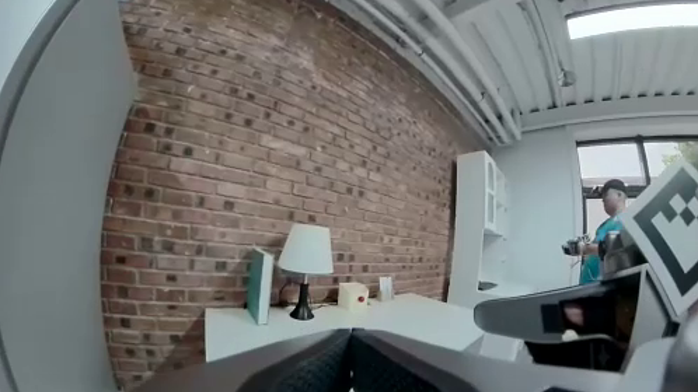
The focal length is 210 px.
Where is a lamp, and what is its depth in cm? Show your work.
Position in the image: (306, 255)
Opposite edges: (290, 272), (332, 272)
Size in pixels = 332 − 290 = 42 px
True size ≈ 14.8 cm
Depth = focal length × true size ÷ size in pixels = 210 × 14.8 ÷ 42 = 74.0 cm
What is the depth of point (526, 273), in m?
2.103
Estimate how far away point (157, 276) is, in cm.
57.3
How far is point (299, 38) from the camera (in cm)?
83.6
